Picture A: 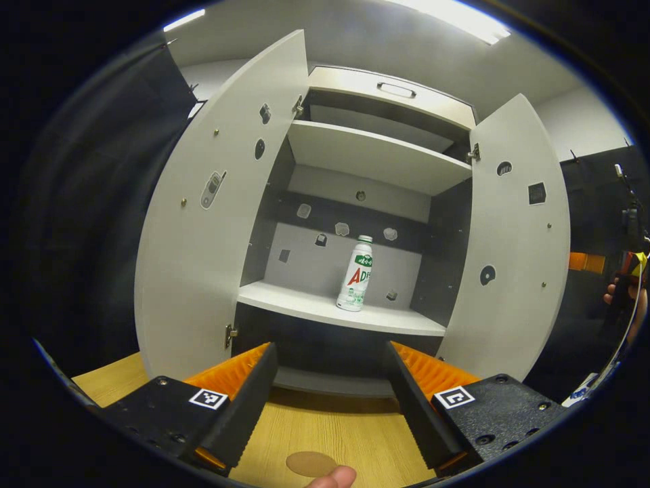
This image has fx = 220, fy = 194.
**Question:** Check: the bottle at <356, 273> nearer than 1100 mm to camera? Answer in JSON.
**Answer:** {"result": true}

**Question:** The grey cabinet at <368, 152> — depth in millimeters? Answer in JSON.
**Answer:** {"result_mm": 505}

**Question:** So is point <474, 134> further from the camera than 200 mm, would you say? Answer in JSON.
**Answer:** {"result": true}

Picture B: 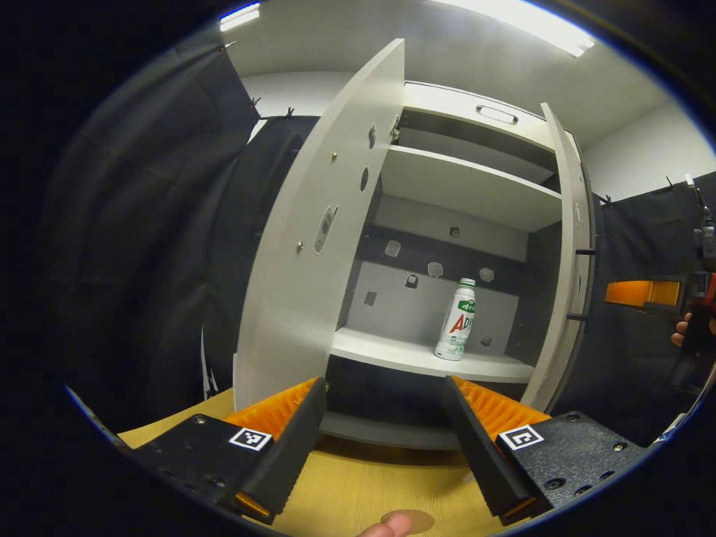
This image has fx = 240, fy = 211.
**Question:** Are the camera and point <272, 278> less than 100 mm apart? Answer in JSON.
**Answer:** {"result": false}

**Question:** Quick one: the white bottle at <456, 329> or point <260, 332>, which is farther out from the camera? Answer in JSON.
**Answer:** {"result": "white bottle at <456, 329>"}

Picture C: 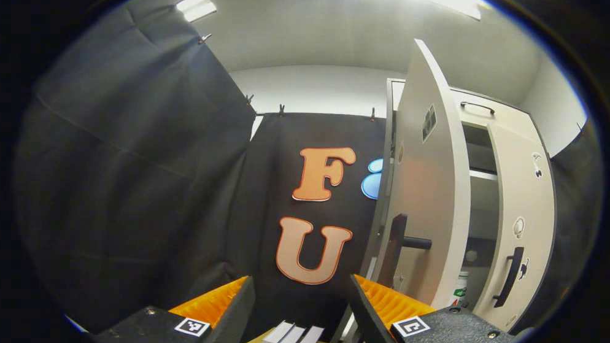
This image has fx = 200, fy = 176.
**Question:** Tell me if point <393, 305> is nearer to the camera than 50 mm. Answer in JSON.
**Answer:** {"result": false}

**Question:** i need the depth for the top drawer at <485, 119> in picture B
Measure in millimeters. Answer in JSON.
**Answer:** {"result_mm": 389}

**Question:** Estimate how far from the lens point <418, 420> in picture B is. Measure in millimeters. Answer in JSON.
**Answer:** {"result_mm": 430}

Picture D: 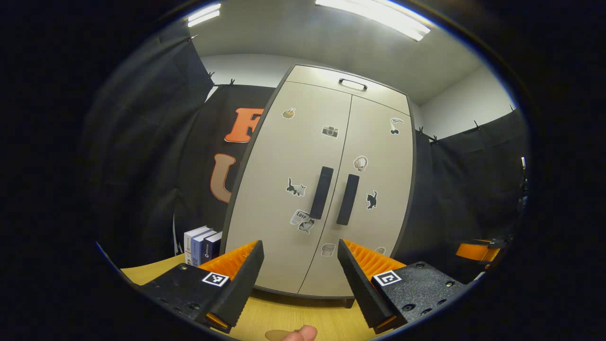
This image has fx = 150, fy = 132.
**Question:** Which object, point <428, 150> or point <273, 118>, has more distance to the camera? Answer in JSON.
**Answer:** {"result": "point <428, 150>"}

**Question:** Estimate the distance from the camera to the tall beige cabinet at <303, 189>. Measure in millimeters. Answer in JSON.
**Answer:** {"result_mm": 379}

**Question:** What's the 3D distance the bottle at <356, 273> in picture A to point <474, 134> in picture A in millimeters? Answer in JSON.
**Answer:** {"result_mm": 539}

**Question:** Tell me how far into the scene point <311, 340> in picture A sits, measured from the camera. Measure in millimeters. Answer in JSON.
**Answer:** {"result_mm": 617}

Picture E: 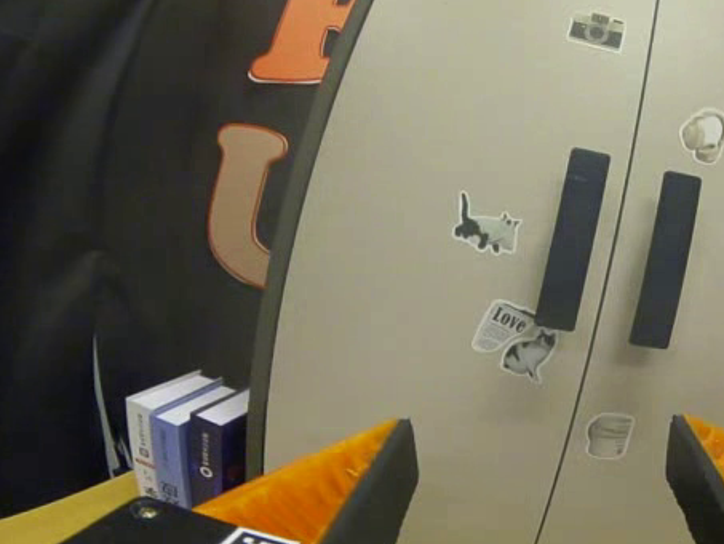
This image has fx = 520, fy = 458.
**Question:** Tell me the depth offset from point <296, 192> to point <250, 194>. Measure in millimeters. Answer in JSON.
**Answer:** {"result_mm": 486}

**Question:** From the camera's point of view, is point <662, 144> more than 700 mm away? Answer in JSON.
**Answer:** {"result": false}

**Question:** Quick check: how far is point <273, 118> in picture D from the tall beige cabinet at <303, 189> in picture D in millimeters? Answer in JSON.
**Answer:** {"result_mm": 246}

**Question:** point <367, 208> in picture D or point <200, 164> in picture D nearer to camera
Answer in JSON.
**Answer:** {"result": "point <367, 208> in picture D"}

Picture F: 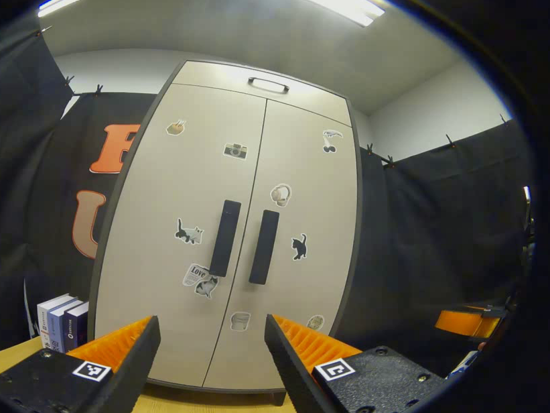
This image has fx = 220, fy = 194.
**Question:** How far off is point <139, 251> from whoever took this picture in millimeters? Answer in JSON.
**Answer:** {"result_mm": 306}

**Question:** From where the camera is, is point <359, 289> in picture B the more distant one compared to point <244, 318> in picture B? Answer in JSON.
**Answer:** {"result": true}

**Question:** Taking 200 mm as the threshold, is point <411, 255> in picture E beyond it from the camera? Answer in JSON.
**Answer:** {"result": true}

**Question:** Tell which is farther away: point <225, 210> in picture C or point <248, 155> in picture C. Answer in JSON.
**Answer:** {"result": "point <248, 155> in picture C"}

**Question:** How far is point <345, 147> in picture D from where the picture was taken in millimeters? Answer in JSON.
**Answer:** {"result_mm": 400}

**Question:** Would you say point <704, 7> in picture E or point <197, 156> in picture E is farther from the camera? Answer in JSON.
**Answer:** {"result": "point <197, 156> in picture E"}

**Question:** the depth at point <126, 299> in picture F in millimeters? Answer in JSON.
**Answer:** {"result_mm": 281}

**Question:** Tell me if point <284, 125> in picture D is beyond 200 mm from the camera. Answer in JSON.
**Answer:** {"result": true}

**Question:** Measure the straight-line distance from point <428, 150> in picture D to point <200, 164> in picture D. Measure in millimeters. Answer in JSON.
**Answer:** {"result_mm": 1647}

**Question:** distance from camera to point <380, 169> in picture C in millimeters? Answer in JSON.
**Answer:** {"result_mm": 788}

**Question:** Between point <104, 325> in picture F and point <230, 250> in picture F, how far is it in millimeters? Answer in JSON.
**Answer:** {"result_mm": 309}

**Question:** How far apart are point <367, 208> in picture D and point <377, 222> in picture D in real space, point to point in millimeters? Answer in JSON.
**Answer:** {"result_mm": 61}

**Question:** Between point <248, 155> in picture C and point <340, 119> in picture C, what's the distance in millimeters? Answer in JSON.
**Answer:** {"result_mm": 504}

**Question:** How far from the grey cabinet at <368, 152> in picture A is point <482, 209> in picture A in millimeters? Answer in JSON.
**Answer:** {"result_mm": 322}

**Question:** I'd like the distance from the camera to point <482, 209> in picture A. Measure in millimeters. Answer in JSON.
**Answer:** {"result_mm": 391}

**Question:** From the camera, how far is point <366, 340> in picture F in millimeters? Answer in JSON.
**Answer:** {"result_mm": 846}

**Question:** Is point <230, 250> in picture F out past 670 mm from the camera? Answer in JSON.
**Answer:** {"result": false}

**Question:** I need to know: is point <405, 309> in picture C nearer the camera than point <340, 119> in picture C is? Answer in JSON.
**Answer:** {"result": true}

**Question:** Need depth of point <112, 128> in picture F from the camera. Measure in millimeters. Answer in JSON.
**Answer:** {"result_mm": 697}

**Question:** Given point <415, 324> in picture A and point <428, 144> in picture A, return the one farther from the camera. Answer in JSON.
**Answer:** {"result": "point <428, 144> in picture A"}

